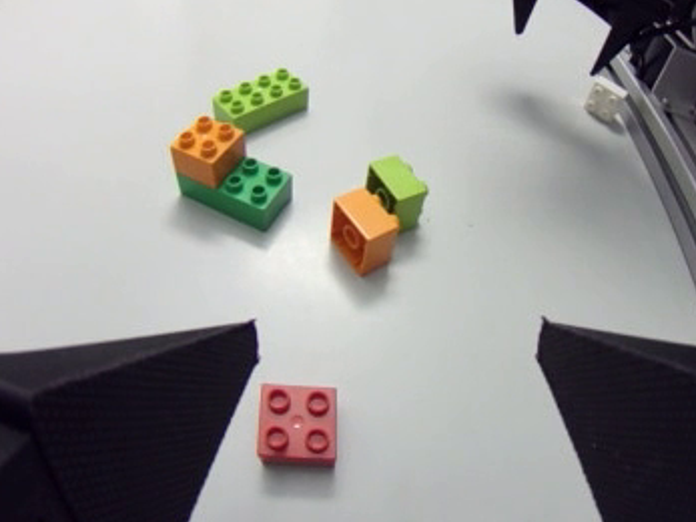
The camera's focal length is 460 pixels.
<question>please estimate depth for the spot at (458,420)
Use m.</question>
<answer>0.199 meters or so.</answer>
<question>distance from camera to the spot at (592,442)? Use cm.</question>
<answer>Close to 8.0 centimeters.</answer>
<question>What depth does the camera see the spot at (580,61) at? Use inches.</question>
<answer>Around 17.0 inches.</answer>
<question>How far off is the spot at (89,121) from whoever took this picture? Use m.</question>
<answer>I'd estimate 0.298 meters.</answer>
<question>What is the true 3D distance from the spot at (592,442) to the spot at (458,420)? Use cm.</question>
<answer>It comes to 12.3 centimeters.</answer>
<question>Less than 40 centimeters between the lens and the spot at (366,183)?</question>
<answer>Yes</answer>
